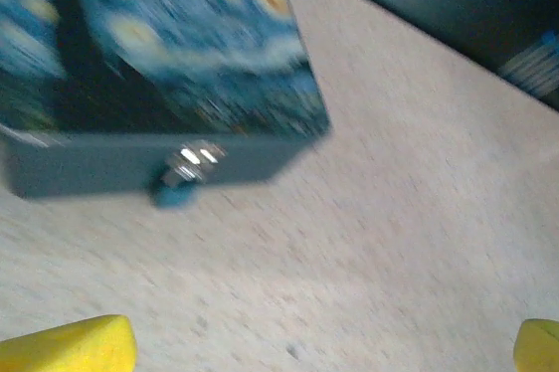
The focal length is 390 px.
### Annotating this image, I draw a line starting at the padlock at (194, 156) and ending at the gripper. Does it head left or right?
right

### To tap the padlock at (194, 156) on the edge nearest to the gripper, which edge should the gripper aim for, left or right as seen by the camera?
right

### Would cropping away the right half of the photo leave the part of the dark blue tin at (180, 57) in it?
yes

